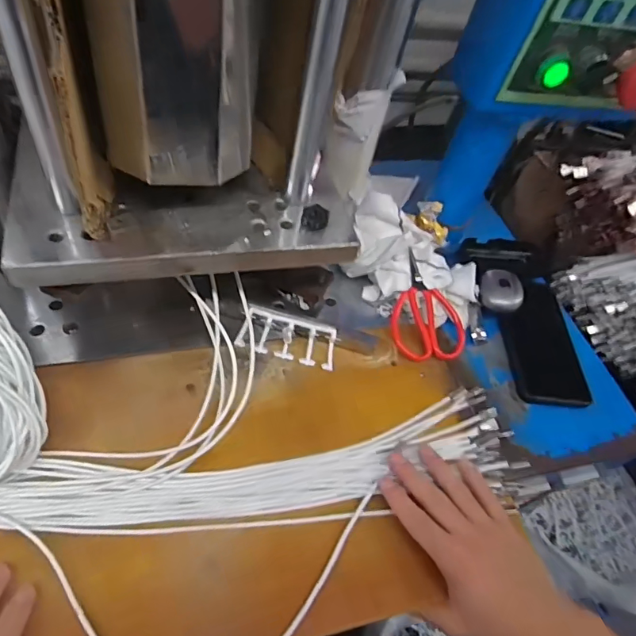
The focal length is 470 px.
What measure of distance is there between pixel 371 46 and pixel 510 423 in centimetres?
36.6

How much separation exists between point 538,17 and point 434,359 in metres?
0.303

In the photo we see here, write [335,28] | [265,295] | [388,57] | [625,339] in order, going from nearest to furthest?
[335,28] < [388,57] < [265,295] < [625,339]

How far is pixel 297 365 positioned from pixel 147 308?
165 mm

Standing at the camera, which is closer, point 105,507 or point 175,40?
point 175,40

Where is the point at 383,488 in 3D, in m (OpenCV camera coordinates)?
(0.054, 0.143, 0.387)

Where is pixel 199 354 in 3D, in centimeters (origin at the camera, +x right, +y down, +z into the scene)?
(-11.7, 3.6, 45.0)

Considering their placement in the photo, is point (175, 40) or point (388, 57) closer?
point (175, 40)

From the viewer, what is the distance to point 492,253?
1.983 feet

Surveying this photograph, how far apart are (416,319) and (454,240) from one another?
0.149 meters

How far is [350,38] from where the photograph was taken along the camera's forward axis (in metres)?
0.338

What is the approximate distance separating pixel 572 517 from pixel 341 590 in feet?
1.812

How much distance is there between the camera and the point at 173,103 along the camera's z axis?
31.2cm

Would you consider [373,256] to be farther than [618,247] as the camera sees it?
No

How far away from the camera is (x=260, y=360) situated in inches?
17.86

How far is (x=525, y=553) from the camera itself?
37.4 centimetres

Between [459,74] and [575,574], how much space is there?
2.432ft

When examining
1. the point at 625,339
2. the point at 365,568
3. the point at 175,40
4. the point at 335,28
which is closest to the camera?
the point at 175,40

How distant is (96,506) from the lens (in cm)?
34.2

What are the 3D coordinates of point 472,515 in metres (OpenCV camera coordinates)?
(0.124, 0.160, 0.377)

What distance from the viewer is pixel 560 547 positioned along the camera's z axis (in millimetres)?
749

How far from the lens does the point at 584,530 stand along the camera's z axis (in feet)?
2.490

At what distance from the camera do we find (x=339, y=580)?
375 mm
